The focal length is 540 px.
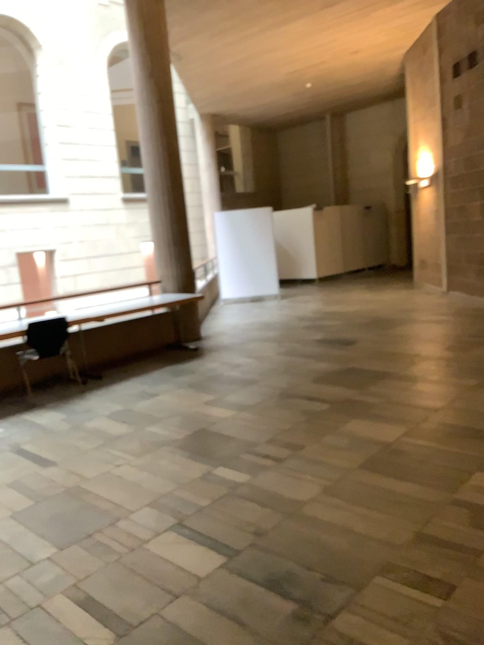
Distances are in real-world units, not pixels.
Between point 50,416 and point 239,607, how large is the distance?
10.5ft

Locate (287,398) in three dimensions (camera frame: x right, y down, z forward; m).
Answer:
(0.39, 0.67, 4.73)

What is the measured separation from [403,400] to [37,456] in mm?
2833

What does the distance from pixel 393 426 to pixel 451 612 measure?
1913 millimetres

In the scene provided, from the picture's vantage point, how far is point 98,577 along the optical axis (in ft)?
8.05

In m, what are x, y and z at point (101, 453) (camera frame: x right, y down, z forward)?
(-1.01, 0.95, 3.88)

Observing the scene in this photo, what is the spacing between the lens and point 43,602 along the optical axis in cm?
232

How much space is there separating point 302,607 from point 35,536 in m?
1.51

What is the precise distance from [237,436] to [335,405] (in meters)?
0.92

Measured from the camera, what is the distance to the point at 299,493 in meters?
3.05

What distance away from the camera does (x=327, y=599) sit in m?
2.16

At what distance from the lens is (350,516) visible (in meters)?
2.76

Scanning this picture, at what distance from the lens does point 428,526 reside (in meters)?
2.61

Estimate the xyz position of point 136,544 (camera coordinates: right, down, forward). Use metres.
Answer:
(-0.53, 1.10, 2.68)

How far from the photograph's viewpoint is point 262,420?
14.0 feet

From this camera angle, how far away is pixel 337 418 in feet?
13.6

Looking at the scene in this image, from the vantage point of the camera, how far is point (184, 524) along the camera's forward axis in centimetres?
283
